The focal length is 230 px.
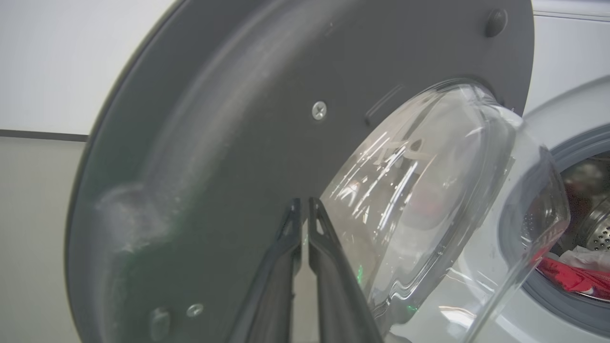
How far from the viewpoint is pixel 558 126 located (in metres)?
0.324

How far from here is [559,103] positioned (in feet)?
1.035

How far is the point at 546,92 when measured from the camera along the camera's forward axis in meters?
0.313

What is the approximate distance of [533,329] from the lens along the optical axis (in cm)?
40.6

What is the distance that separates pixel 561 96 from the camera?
31.1 centimetres

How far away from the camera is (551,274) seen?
0.414 metres

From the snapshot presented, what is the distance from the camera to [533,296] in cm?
40.1

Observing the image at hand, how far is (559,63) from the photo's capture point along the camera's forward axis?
0.293 metres
